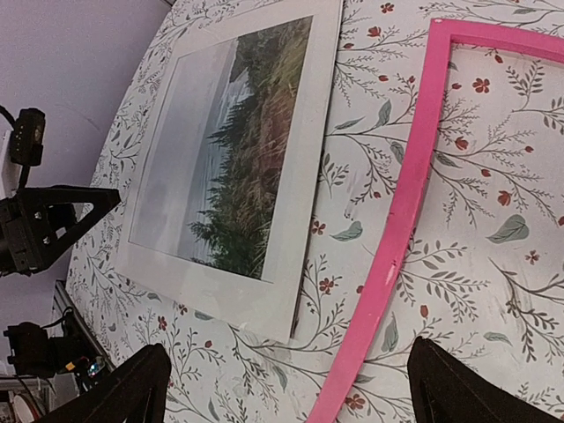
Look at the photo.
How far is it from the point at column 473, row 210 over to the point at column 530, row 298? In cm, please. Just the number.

8.1

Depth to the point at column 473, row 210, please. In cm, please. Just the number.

19.5

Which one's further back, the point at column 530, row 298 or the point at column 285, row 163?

point at column 285, row 163

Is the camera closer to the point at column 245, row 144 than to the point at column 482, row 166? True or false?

False

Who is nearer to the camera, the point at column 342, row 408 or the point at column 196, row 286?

point at column 342, row 408

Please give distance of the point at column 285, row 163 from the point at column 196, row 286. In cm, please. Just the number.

16.1

